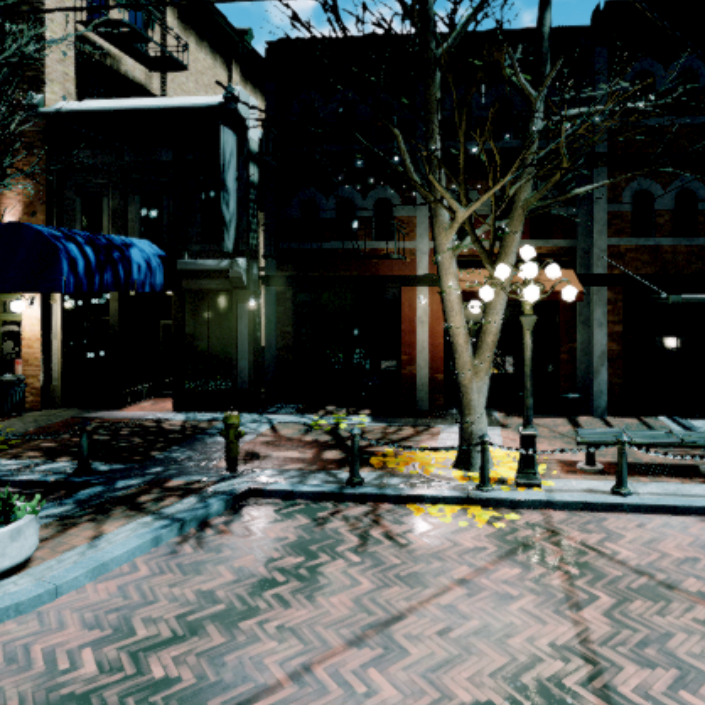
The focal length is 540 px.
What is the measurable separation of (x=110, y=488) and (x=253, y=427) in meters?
3.74

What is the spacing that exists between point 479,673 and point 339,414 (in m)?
9.03

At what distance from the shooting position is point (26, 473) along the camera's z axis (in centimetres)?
996

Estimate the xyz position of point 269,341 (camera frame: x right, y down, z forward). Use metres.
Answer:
(-2.07, -0.37, 14.56)

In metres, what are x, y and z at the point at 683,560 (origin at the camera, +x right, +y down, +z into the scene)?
(3.90, 2.42, 6.19)

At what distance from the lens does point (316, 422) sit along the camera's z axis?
41.5 ft

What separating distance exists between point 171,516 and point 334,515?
7.06 ft

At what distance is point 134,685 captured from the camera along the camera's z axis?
4.95m

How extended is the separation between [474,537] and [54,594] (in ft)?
15.2

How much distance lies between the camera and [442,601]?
576 cm

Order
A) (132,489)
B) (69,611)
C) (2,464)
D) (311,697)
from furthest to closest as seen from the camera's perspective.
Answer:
(2,464)
(132,489)
(69,611)
(311,697)

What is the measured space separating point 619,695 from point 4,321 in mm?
15777

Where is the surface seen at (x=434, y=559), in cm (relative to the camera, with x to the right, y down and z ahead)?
(102, 239, 661)

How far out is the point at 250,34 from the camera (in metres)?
22.8

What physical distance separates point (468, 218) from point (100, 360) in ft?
34.5

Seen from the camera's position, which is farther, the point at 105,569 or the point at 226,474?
the point at 226,474

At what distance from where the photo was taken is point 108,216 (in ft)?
46.9

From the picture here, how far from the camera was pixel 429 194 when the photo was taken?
8.20 metres

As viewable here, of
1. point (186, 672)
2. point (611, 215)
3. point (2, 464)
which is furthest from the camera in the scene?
point (611, 215)

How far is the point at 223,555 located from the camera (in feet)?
23.0

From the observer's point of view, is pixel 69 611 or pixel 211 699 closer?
pixel 211 699

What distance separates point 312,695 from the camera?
4650 millimetres

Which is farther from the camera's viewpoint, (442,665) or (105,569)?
(105,569)
